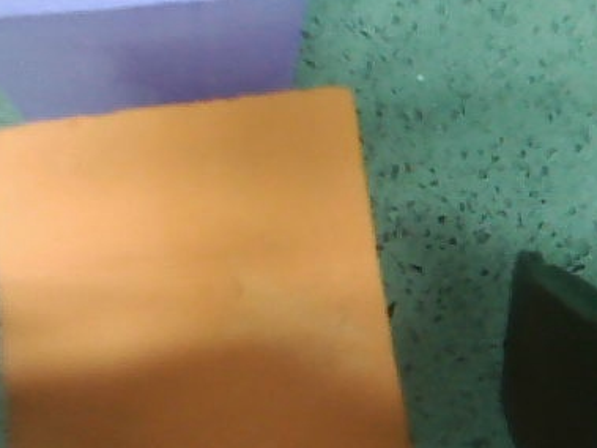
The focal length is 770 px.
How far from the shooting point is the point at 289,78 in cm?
16.4

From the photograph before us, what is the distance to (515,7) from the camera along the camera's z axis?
0.635 ft

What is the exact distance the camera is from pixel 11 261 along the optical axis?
116 mm

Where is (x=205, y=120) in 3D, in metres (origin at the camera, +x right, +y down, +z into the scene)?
(-0.015, -0.016, 0.122)

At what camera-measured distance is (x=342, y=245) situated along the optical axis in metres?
0.12

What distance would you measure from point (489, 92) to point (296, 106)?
0.268ft

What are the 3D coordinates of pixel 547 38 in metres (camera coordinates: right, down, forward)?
(0.061, -0.046, 0.192)

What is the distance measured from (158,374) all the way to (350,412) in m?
0.03

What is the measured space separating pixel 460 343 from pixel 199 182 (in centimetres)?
8.2

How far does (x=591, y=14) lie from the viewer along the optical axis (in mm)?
195

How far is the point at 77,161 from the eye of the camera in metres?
0.12

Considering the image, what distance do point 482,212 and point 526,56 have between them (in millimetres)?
41

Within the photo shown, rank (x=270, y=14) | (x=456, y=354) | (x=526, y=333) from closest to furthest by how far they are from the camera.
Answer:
1. (x=526, y=333)
2. (x=270, y=14)
3. (x=456, y=354)

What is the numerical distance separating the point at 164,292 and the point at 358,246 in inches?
1.18

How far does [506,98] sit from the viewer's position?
0.619 feet

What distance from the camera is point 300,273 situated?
4.62 inches

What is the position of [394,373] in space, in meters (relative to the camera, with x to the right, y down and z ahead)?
(0.014, 0.021, 0.115)

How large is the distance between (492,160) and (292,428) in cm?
9.6

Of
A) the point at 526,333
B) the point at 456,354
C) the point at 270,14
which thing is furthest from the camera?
the point at 456,354

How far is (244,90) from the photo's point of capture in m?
0.17

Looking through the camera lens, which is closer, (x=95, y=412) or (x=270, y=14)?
(x=95, y=412)

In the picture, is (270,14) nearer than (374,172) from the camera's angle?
Yes
